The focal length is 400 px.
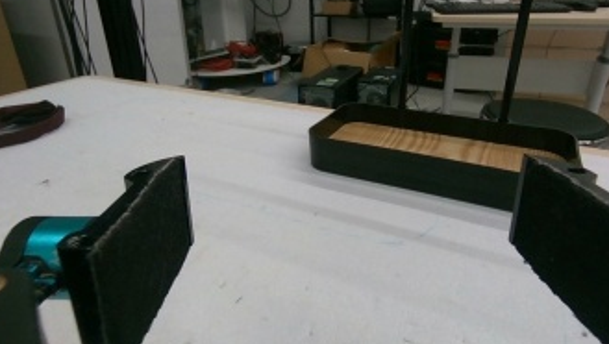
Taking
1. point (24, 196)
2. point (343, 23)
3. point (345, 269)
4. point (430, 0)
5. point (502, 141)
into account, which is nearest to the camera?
point (345, 269)

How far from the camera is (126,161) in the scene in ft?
1.181

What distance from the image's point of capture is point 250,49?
2896 millimetres

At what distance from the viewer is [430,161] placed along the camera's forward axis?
0.283m

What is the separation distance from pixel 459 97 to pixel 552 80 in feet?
2.932

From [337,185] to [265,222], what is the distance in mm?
71

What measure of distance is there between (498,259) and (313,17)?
10.242 ft

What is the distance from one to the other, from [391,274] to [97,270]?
183 millimetres

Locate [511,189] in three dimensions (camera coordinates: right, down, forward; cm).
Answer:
(13.7, 1.2, 26.3)

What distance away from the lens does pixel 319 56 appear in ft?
8.761

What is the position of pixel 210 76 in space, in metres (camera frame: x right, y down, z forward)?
(-0.648, -0.656, 2.755)

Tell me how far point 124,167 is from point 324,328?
0.794 feet

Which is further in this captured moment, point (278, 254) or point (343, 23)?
point (343, 23)

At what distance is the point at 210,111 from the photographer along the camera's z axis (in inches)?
18.72

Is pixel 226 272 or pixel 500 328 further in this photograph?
pixel 226 272

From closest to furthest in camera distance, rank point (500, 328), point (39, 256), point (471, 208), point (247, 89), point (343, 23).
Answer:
1. point (39, 256)
2. point (500, 328)
3. point (471, 208)
4. point (247, 89)
5. point (343, 23)

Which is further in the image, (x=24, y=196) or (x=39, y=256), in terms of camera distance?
(x=24, y=196)

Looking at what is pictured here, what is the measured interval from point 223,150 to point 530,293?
27.0cm

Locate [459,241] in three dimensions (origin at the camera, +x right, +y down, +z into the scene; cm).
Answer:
(9.5, 4.2, 24.6)

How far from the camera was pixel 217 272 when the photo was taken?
0.746 ft

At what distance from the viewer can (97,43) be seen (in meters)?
1.686

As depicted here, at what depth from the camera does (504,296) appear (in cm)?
20.4

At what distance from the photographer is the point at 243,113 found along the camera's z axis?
18.41 inches
